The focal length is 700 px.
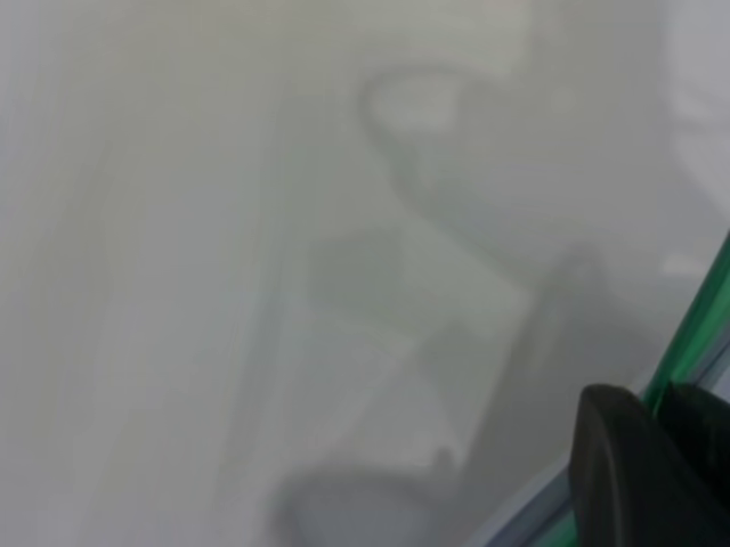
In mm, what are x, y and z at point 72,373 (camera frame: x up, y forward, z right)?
(-35, 270, -115)

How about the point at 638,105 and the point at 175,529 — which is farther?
the point at 638,105

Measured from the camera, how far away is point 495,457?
0.26 metres

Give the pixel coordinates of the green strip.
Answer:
(695, 329)

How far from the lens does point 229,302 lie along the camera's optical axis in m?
0.28

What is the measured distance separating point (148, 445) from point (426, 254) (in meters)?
0.13

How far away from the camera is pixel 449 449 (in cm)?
25.9

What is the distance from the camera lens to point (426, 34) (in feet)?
1.11

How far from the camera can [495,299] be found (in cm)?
28.0

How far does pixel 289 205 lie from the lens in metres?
0.30

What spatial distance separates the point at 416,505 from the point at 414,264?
94 millimetres

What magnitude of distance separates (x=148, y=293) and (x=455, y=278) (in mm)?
125

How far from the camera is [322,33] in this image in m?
0.34

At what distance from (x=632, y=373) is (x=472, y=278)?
71 mm

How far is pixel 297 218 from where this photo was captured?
300 millimetres

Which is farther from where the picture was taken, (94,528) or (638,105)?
(638,105)

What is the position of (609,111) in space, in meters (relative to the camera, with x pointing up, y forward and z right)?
(0.079, 0.324, 0.109)
